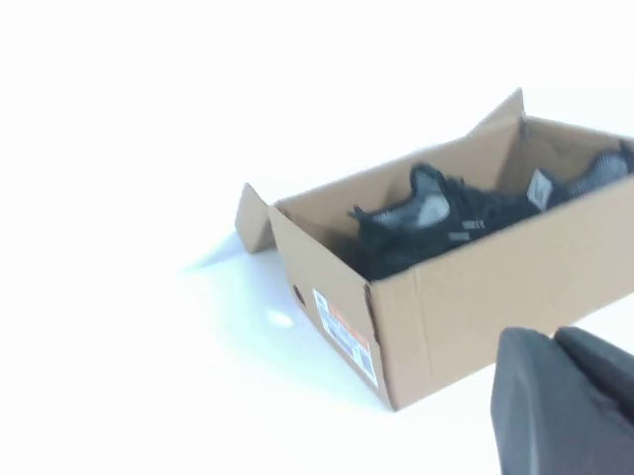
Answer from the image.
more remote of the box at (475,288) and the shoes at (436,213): shoes
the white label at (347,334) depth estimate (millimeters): 504
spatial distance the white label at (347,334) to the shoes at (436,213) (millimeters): 176
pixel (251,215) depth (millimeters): 730
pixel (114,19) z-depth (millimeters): 623
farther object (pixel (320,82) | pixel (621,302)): pixel (320,82)
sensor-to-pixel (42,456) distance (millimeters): 537
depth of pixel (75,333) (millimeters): 713
